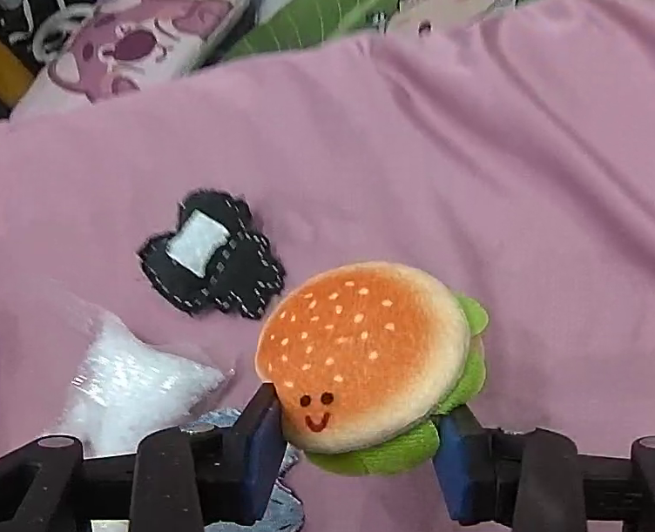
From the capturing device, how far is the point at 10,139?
14.95 inches

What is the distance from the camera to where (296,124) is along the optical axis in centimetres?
30.1

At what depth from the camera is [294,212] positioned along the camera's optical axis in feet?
0.931

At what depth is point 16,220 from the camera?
349 millimetres

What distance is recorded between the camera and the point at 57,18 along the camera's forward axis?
3.448 feet

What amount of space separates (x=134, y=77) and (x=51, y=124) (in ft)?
1.938

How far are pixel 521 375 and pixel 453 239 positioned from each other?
0.061 m

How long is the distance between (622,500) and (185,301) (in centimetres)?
22.0

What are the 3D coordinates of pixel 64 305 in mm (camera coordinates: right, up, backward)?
(-134, -21, -311)

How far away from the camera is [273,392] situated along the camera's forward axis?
127mm

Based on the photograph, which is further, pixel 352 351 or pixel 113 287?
pixel 113 287

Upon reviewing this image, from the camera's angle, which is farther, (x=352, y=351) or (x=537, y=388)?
(x=537, y=388)

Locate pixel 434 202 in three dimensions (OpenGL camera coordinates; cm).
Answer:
(4.3, 2.6, -26.0)

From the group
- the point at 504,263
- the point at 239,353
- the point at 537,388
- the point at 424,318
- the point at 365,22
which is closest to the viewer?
the point at 424,318

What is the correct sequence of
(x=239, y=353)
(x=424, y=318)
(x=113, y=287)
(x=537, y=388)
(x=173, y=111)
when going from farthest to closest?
(x=173, y=111) → (x=113, y=287) → (x=239, y=353) → (x=537, y=388) → (x=424, y=318)

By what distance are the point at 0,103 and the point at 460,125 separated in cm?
102.7

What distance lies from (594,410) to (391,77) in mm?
174

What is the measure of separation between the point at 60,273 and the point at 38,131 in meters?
0.110

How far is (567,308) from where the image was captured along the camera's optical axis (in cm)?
22.2

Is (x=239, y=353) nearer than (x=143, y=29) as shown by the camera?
Yes

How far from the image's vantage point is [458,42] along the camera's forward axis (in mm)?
284

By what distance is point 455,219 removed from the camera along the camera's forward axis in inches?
9.98

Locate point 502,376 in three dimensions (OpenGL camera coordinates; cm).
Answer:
(6.2, -4.0, -22.2)
